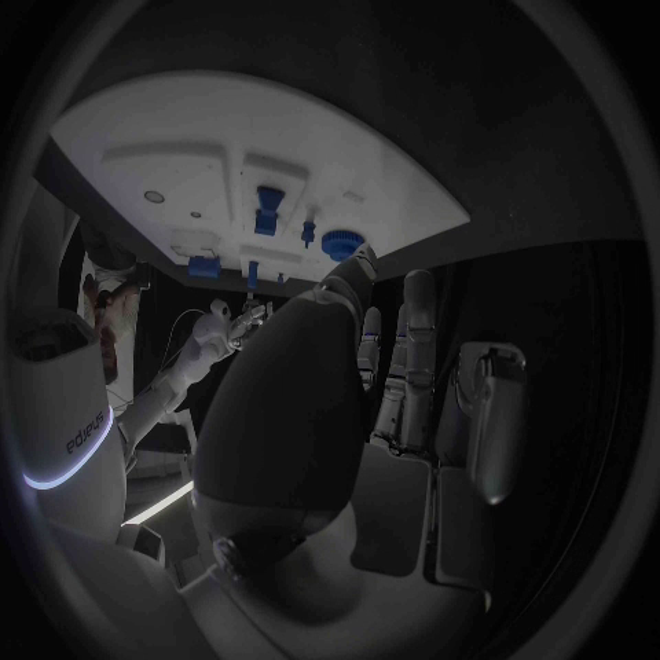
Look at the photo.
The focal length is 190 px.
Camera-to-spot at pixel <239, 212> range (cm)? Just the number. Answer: 18.6
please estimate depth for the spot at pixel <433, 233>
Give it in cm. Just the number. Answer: 20.1
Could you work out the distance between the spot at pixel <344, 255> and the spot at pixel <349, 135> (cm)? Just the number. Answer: 15.2
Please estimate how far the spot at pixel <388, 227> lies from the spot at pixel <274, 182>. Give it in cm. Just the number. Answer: 13.8
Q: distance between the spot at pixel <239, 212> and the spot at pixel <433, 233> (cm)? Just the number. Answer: 23.2
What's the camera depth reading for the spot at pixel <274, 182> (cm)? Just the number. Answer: 13.2
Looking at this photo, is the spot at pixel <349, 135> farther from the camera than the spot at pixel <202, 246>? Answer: No.
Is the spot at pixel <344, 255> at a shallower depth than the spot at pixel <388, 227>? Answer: No.
